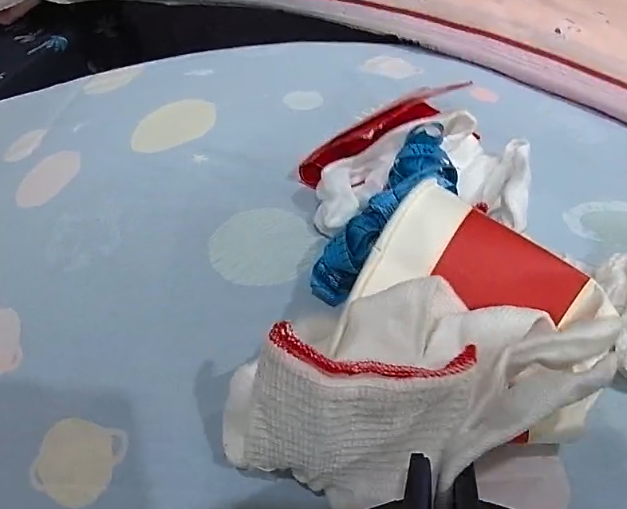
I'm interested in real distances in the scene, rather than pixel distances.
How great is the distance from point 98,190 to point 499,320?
0.21 m

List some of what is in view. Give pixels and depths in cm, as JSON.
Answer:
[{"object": "white glove", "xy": [359, 403], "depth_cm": 11.7}, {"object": "table", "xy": [40, 317], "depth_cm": 19.8}, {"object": "red-and-white cup", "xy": [495, 268], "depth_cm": 15.3}]

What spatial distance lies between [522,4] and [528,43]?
0.05m

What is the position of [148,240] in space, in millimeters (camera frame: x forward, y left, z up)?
(222, 78, 9)

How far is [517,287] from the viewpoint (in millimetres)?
151

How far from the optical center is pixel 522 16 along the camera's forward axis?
1.002 feet

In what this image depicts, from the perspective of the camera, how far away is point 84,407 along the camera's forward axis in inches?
6.67

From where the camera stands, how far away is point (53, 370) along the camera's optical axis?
0.592 ft

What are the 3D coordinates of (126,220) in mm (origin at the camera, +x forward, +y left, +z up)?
(232, 94, 20)

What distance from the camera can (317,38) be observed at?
1.220ft

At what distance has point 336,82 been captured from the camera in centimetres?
30.7

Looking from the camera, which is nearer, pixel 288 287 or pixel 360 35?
pixel 288 287

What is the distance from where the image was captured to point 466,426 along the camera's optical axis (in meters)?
0.12

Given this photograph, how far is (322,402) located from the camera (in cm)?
12.0

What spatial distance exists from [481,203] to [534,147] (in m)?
0.10

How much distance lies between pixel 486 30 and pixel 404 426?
298mm

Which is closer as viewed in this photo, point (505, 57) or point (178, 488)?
point (178, 488)

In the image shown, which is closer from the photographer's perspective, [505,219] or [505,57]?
[505,219]
